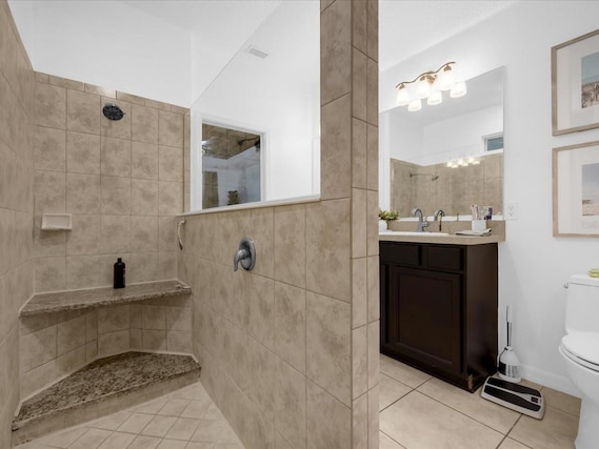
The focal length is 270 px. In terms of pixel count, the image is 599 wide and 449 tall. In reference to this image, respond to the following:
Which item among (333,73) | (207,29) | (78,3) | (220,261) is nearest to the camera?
(333,73)

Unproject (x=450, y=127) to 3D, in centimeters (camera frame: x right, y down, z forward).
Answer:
(121, -79, 229)

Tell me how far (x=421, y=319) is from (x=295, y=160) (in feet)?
5.14

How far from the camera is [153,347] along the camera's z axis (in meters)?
2.06

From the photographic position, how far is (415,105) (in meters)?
2.45

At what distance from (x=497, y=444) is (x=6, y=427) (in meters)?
2.28

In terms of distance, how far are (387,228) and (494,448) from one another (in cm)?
161

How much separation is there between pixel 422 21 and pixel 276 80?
1.20 meters

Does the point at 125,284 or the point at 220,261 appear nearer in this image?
the point at 220,261

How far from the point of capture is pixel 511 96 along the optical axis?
1.94m

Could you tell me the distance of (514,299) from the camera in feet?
6.31

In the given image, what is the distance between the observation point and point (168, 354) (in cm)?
203

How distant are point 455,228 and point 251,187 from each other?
1.66 meters

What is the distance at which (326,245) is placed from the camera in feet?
2.74

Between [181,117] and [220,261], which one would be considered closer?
[220,261]

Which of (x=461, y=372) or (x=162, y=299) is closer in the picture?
(x=461, y=372)

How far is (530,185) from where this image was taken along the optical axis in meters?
1.86

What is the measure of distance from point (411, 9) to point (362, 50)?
1785 mm

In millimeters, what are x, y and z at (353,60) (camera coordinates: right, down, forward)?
(143, -446, 751)

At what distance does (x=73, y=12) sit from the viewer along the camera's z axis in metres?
1.92

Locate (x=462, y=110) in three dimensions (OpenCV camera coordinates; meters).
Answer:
(1.26, -0.88, 2.20)

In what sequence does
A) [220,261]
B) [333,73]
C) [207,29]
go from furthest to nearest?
[207,29], [220,261], [333,73]

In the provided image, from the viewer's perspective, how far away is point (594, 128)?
1.65m
